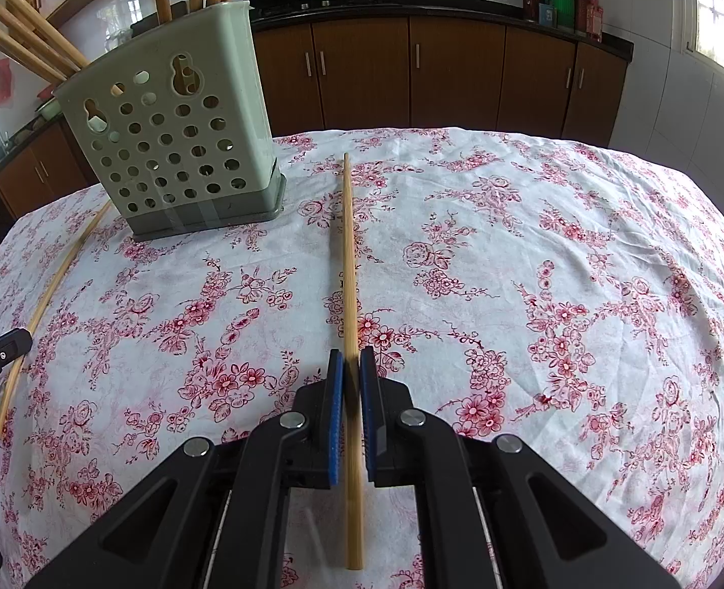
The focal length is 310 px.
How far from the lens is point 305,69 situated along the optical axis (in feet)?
3.255

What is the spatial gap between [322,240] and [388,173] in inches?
3.44

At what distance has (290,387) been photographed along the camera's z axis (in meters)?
0.127

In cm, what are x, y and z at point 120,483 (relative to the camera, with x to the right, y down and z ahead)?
(-11.1, 9.1, 9.2)

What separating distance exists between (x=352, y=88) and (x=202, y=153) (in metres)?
1.188

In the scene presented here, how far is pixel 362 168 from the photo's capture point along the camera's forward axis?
23.0cm

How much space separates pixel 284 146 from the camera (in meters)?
0.264

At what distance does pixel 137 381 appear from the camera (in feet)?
0.414

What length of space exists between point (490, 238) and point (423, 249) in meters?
0.045

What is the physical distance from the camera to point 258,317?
0.150m

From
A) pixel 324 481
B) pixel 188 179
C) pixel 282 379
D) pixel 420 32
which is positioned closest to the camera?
pixel 324 481

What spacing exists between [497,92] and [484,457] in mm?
1460

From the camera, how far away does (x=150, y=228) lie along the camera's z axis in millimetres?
193

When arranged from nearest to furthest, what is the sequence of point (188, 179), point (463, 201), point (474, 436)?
point (474, 436) → point (188, 179) → point (463, 201)

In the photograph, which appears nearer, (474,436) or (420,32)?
(474,436)

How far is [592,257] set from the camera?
165mm

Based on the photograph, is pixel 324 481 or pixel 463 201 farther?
pixel 463 201

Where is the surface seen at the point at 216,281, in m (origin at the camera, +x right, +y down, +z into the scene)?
(-0.084, -0.007, 0.166)

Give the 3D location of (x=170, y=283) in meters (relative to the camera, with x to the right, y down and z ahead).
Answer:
(-0.119, -0.006, 0.168)

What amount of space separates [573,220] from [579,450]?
0.544 feet

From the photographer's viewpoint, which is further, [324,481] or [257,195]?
[257,195]

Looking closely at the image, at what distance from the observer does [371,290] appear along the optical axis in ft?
0.517

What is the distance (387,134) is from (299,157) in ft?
0.286
